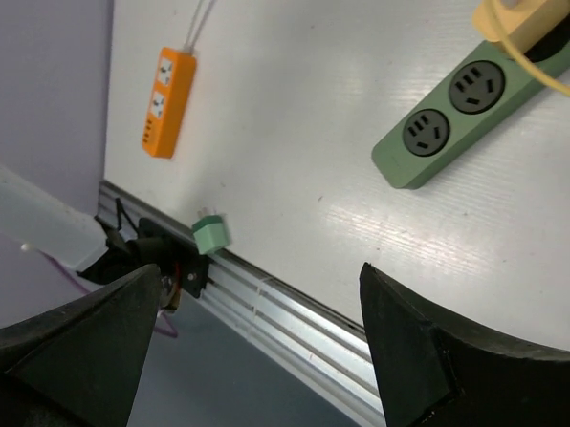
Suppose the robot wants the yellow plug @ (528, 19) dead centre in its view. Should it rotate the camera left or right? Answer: right
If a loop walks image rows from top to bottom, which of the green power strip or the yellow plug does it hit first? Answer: the yellow plug
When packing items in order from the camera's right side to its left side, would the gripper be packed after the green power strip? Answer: yes
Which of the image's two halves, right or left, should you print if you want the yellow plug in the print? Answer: right
